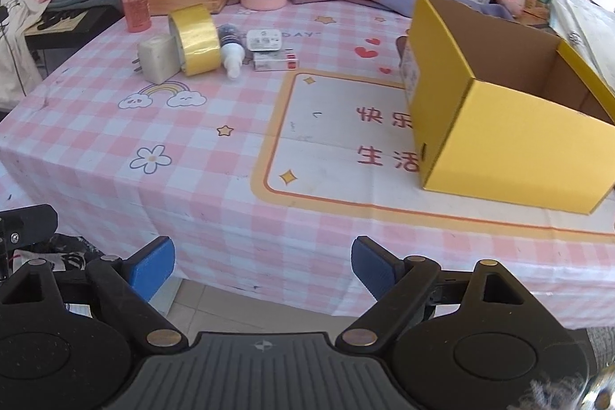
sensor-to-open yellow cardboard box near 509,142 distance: 20.9 cm.
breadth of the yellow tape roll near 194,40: 4.7 cm.
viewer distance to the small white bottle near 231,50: 38.7 cm.
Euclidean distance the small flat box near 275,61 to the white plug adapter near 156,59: 14.4 cm.
